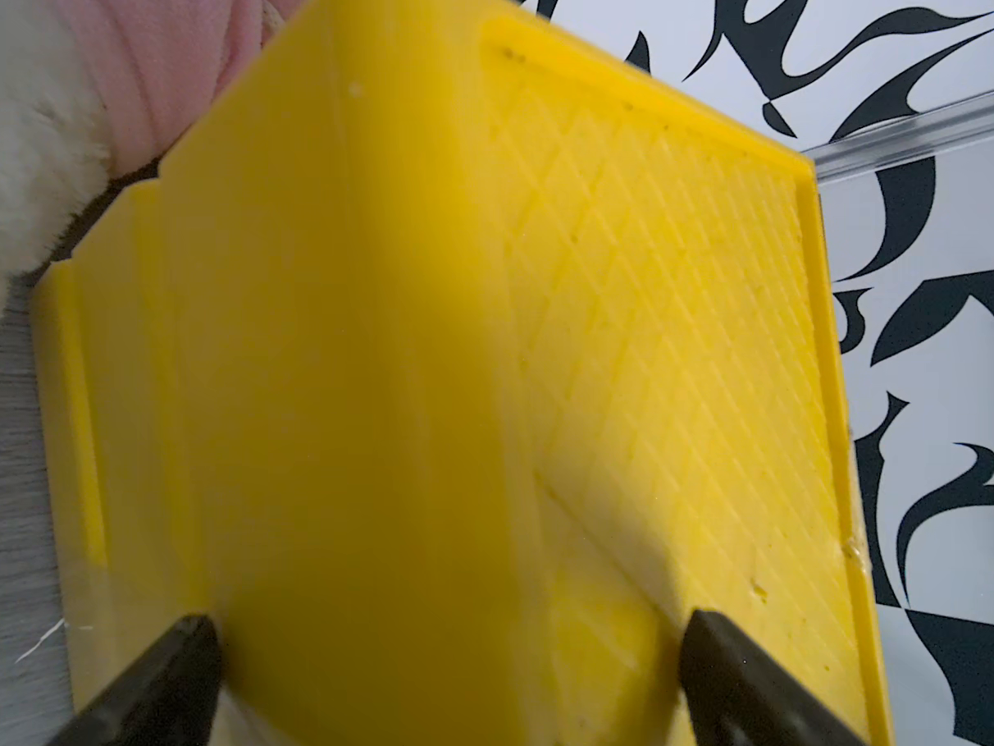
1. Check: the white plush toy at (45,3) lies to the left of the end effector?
Yes
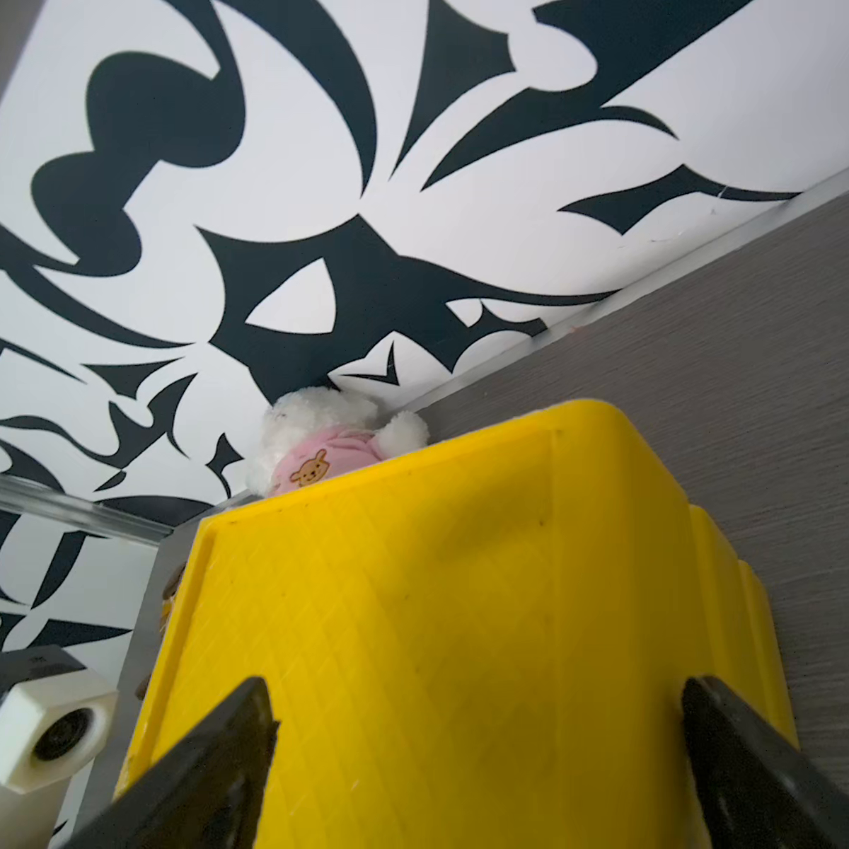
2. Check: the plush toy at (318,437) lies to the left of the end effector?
Yes
